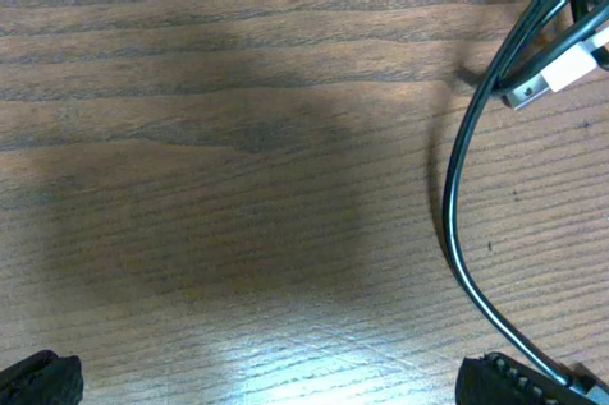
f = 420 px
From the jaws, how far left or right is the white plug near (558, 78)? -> 97 millimeters to the right
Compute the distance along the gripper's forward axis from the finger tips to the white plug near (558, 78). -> 76 millimeters
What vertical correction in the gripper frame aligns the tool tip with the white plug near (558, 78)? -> 57 millimeters up
